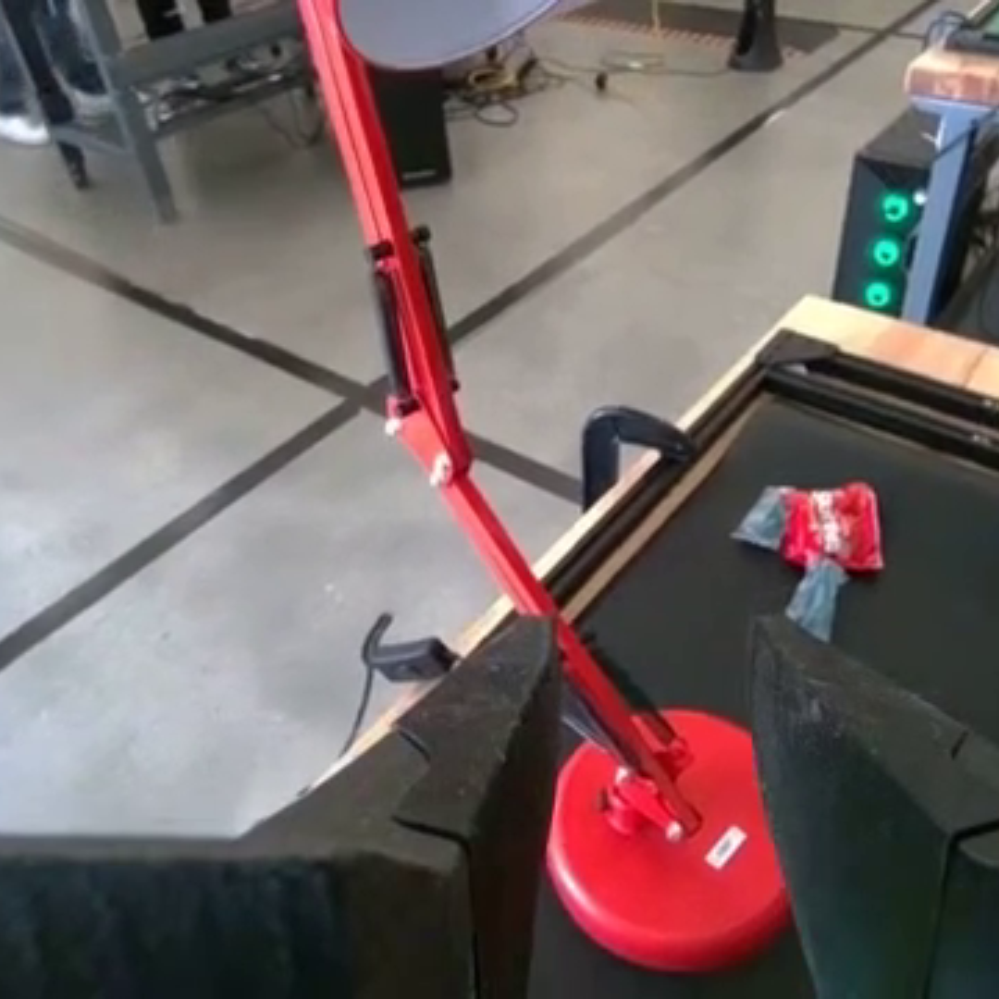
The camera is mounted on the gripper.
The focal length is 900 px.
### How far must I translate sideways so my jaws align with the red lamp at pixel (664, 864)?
right 3.4 cm

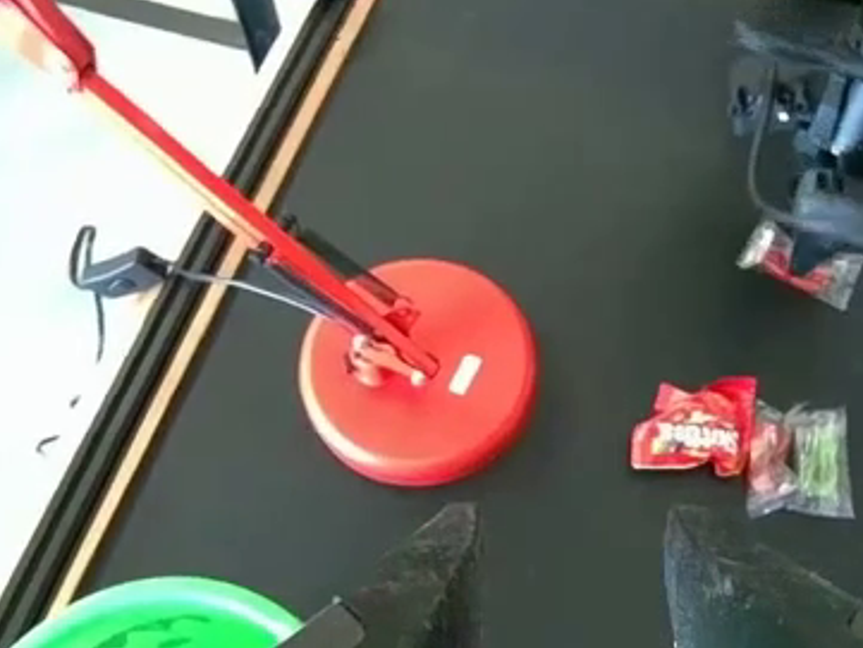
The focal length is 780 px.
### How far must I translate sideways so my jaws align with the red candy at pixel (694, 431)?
right 10.1 cm

